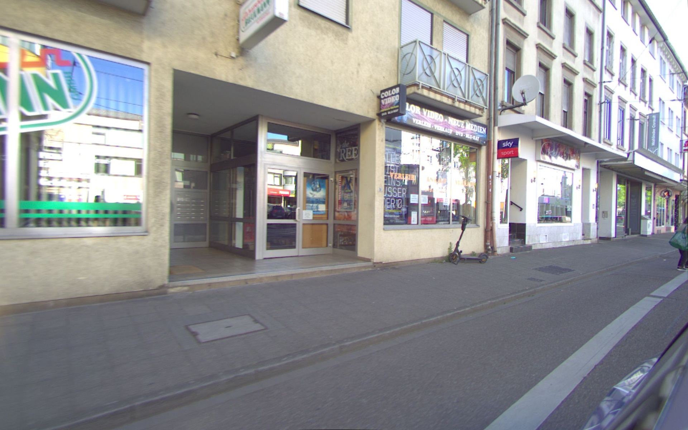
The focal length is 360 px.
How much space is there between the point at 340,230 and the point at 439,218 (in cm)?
292

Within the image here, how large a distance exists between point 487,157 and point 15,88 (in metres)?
10.5

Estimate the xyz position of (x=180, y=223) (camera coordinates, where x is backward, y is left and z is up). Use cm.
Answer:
(-945, 422, -33)

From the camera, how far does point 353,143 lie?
8491 millimetres

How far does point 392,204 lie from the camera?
28.6 feet

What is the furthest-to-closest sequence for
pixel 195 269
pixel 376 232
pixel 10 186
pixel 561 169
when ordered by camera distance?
pixel 561 169 > pixel 376 232 > pixel 195 269 > pixel 10 186

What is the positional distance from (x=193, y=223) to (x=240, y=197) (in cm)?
197

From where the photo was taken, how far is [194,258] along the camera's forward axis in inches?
297

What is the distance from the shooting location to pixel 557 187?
16.3 meters

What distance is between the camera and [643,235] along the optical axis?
2131cm

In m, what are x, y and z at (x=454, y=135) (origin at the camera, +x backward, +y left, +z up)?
(-9.44, -3.06, 1.92)

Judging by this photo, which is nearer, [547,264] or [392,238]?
[392,238]

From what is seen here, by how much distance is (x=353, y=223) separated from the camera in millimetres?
8340

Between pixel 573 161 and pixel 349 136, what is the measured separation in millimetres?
10918

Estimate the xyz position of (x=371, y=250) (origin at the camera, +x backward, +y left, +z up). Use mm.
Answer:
(-7849, -716, -838)

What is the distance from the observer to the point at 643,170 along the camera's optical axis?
2028cm

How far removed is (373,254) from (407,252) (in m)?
1.10

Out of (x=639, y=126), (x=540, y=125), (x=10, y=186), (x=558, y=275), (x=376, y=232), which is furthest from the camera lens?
(x=639, y=126)

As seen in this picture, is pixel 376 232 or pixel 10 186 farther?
pixel 376 232

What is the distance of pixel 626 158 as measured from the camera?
17.5 metres

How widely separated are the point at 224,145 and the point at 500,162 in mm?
8383

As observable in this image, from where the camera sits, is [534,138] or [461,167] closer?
[461,167]

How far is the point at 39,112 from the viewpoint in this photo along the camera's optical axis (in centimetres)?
434
